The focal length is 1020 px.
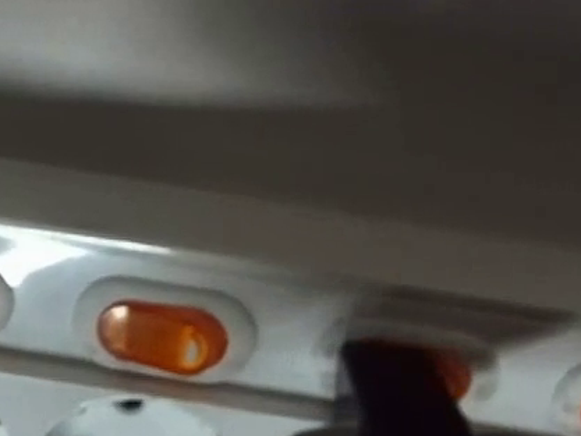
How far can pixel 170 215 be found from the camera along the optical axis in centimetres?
17.7

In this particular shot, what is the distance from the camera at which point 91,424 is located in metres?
0.180

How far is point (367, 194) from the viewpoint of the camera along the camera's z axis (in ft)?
0.654

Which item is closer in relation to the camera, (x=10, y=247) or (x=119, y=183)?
(x=10, y=247)

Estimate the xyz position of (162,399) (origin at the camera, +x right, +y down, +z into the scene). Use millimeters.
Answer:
(-22, 31, 172)

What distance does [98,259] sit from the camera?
16.4cm

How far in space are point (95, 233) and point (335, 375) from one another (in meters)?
0.046

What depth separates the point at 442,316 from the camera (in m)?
0.168

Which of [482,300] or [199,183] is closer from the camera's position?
[482,300]

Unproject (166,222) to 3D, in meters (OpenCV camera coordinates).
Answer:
(-0.021, 0.001, 0.174)

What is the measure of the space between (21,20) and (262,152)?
1.99 inches

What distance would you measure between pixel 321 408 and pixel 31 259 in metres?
0.055

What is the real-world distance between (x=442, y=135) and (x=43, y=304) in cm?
8.0

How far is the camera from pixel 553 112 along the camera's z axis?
194 millimetres

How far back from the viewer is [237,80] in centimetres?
19.1

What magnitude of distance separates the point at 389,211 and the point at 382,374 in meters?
0.052

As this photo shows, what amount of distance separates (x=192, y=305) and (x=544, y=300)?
0.057m

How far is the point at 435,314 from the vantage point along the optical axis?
6.59 inches

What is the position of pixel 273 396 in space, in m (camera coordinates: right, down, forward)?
(-0.003, 0.031, 0.174)

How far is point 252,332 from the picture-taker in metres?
0.169
